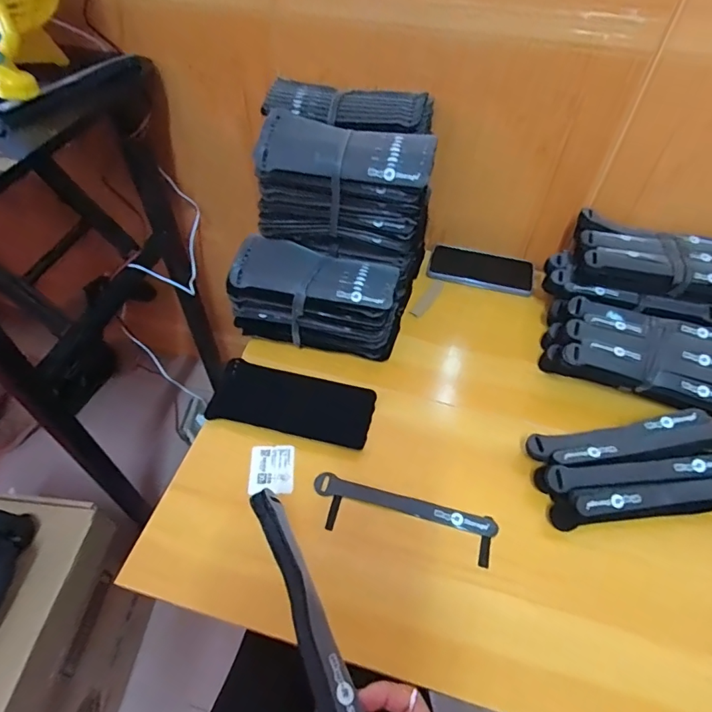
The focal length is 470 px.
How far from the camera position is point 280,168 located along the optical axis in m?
0.543

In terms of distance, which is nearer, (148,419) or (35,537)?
(35,537)

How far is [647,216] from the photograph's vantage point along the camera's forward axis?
65.8 centimetres

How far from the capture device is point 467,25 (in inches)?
22.36

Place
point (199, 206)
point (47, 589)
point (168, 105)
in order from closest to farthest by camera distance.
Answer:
point (47, 589), point (168, 105), point (199, 206)

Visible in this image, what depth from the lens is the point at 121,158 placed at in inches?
25.98

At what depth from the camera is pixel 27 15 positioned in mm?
554

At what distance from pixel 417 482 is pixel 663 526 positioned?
0.257 m

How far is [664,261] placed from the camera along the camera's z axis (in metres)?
0.599

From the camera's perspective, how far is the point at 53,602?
57.2 cm

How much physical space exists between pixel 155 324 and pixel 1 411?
1.213 ft

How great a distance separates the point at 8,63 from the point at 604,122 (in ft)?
2.319

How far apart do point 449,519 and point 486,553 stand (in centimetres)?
4.8

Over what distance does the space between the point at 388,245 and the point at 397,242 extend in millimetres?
12

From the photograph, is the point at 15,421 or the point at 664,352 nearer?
the point at 664,352

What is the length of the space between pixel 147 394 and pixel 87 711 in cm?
68.6

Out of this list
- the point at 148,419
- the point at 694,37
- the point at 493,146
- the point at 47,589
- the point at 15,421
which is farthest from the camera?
the point at 148,419

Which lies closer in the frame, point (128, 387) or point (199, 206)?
point (199, 206)

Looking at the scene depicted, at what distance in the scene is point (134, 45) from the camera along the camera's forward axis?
0.671 metres

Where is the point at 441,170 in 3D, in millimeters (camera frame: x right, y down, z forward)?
(129, -280, 710)

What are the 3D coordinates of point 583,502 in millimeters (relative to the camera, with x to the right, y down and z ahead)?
(233, 150, 478)

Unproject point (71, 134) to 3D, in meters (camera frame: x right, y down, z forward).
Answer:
(-0.341, -0.265, 0.560)

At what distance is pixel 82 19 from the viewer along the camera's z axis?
0.611 meters
